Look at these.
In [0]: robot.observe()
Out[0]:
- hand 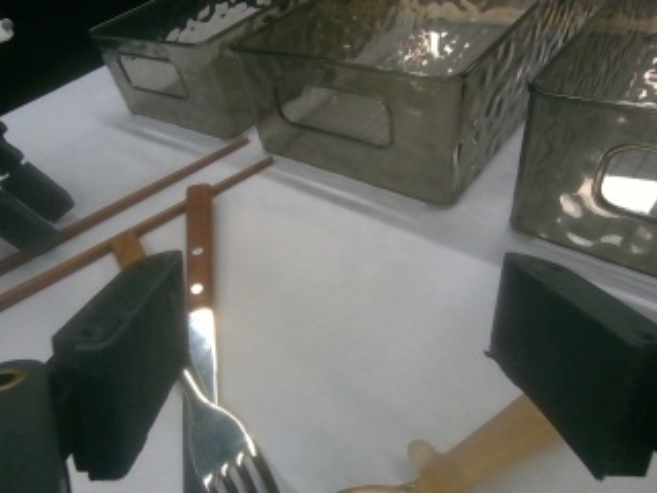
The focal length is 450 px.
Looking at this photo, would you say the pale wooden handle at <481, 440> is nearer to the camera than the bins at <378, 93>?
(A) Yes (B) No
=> A
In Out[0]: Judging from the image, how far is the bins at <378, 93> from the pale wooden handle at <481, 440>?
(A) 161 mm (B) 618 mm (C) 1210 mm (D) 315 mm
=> A
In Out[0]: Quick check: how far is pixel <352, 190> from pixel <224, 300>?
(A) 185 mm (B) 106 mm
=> B
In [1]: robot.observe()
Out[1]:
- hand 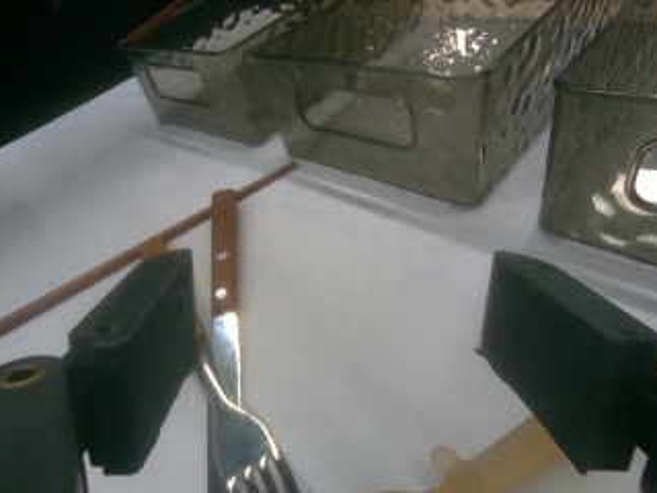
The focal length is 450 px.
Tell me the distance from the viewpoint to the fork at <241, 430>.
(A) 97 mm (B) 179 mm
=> B
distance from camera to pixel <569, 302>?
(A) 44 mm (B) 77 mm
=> B
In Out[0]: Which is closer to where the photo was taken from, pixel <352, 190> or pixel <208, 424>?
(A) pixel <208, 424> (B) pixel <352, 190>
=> A
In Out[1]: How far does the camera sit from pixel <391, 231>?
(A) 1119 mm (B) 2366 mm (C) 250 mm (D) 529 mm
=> C
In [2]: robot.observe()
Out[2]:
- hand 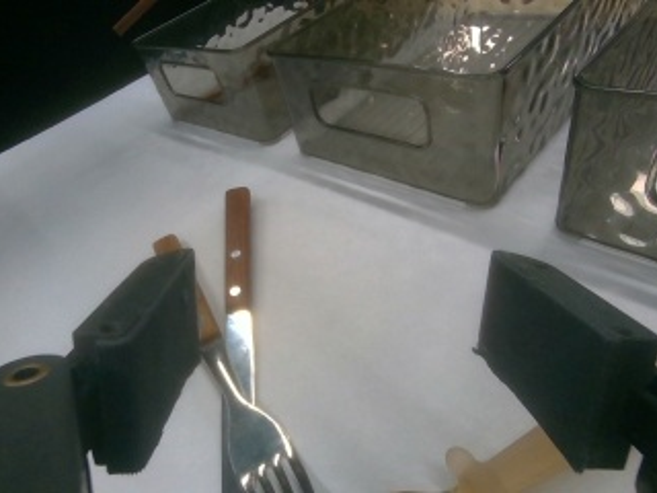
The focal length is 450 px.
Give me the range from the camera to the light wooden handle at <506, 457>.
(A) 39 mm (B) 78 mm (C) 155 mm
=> C
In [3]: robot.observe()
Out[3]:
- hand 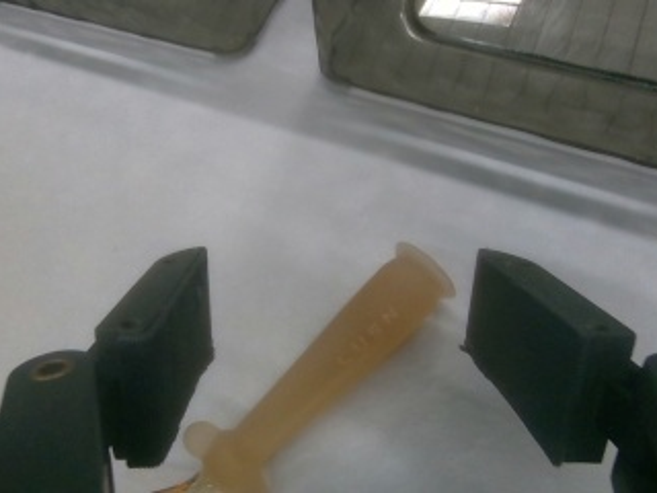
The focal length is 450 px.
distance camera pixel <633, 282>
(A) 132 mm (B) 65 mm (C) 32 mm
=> A
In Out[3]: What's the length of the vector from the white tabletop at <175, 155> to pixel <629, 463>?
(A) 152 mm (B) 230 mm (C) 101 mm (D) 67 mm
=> A
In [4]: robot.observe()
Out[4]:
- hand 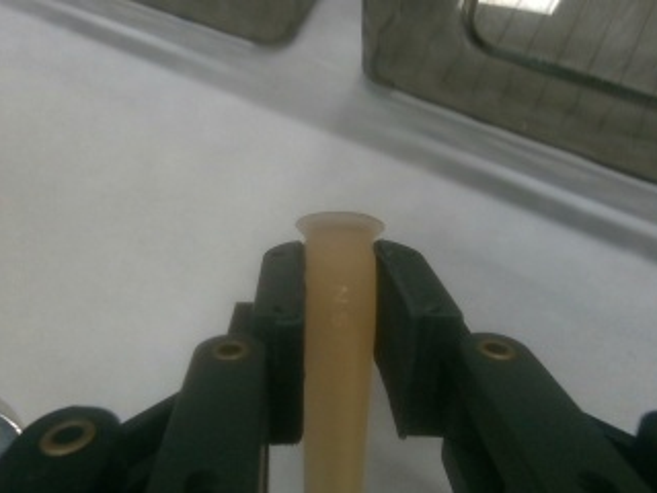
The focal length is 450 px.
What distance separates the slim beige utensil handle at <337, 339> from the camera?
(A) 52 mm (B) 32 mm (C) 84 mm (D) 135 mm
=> C
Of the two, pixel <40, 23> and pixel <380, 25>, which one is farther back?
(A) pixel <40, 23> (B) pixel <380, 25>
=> A
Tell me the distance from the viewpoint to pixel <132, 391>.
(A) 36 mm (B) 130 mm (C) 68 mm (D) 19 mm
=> B
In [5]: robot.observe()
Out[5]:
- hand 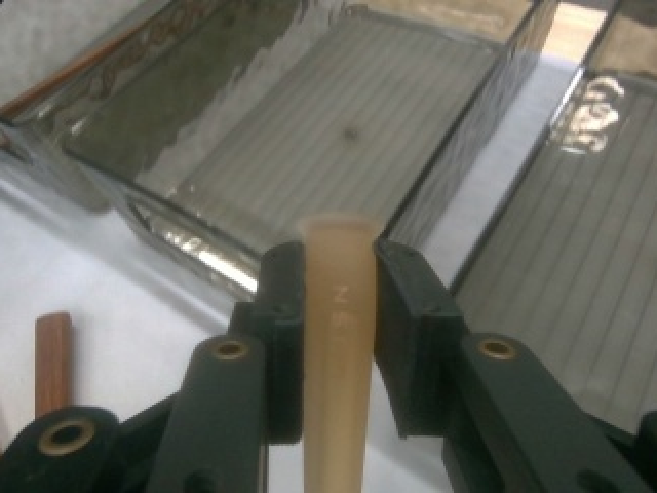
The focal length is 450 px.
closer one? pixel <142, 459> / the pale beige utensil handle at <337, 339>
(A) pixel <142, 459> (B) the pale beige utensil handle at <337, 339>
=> A
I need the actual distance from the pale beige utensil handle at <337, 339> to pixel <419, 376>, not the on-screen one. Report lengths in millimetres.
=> 16 mm.
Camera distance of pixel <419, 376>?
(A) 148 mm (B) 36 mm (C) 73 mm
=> C
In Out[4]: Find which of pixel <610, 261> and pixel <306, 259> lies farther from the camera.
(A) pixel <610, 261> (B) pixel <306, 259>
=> A
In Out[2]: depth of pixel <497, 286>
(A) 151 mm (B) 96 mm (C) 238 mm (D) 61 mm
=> B
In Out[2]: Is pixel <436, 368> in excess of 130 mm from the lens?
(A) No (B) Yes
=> B
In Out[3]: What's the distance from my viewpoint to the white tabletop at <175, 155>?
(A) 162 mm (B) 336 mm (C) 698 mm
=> A
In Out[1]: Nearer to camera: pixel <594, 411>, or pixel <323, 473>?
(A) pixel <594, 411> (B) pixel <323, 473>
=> A
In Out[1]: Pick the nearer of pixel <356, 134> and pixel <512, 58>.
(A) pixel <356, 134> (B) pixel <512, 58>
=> B
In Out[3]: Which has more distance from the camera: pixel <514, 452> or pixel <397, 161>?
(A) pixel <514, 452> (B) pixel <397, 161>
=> B
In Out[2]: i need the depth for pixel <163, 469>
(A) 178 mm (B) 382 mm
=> A
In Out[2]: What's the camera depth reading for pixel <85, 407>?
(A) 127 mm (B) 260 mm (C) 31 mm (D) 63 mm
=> D
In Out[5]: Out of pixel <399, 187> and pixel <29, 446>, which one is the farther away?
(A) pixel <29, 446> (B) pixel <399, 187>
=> B
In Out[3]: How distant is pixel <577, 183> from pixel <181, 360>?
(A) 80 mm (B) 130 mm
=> B
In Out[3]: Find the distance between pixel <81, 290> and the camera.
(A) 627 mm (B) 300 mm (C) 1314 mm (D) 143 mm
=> D
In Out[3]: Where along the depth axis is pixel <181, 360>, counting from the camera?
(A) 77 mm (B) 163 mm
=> A
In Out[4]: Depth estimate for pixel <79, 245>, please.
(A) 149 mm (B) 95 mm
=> A
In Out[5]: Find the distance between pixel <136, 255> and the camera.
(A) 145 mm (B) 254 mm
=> B
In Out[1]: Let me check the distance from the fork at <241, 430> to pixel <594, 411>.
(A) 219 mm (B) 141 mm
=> B
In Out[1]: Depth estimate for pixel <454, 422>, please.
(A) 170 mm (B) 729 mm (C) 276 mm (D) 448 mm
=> A
